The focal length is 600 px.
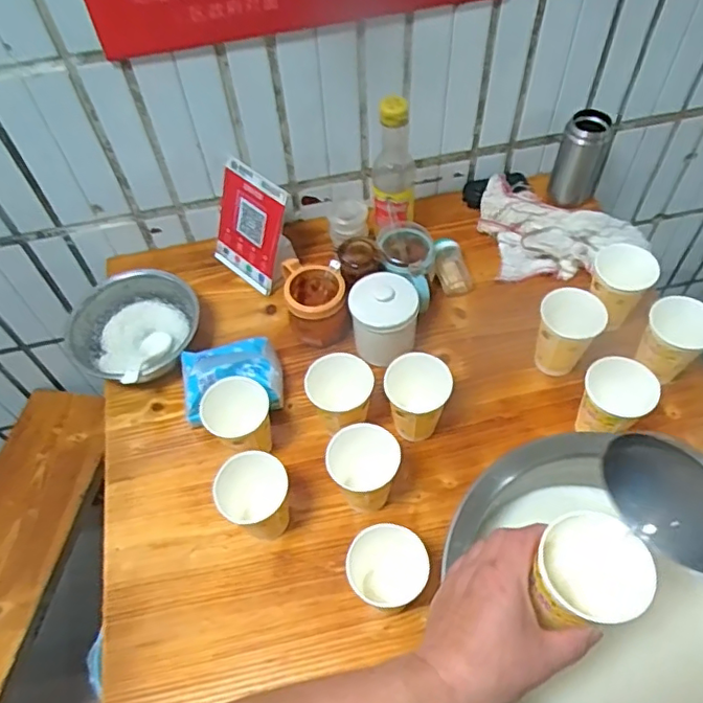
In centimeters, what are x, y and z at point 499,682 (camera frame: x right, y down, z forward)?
(9.5, 21.4, 39.0)

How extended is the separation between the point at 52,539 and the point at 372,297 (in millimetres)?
717

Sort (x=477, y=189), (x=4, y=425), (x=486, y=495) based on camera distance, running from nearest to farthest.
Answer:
(x=486, y=495), (x=477, y=189), (x=4, y=425)

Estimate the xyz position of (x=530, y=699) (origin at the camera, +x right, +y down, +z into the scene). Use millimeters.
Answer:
(158, 307, 533)

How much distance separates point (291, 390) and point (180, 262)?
0.312 m

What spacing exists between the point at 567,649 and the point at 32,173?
2.819 ft

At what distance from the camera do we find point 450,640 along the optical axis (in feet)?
1.356

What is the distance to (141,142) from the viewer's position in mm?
872

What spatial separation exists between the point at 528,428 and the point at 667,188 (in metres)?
0.628

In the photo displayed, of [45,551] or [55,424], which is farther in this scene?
[55,424]

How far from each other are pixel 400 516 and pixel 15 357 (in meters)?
0.823

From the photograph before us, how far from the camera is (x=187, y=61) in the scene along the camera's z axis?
0.757 meters

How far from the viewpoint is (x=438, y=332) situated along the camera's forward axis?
84.8 centimetres

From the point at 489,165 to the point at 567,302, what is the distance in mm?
347

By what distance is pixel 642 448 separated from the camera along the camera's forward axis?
1.234 ft

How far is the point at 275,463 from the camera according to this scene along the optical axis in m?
0.652

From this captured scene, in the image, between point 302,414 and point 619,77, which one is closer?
point 302,414

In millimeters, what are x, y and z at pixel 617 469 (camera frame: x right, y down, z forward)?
(174, 77, 394)

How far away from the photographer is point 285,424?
80.1 cm

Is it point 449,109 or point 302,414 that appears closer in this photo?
point 302,414

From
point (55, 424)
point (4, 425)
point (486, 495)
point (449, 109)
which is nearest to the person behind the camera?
point (486, 495)

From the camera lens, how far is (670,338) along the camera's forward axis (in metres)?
0.727

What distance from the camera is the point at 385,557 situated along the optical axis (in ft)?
2.167
